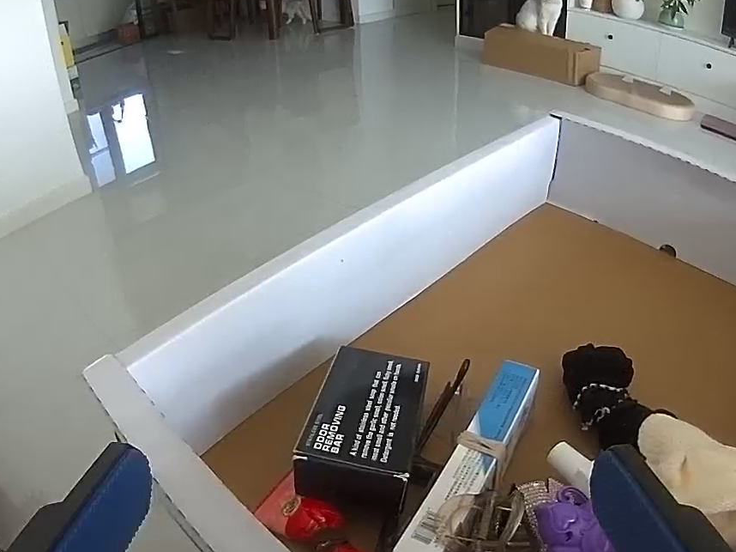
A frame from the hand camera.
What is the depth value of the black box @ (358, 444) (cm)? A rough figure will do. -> 27 centimetres
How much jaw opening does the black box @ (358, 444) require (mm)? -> 59 millimetres
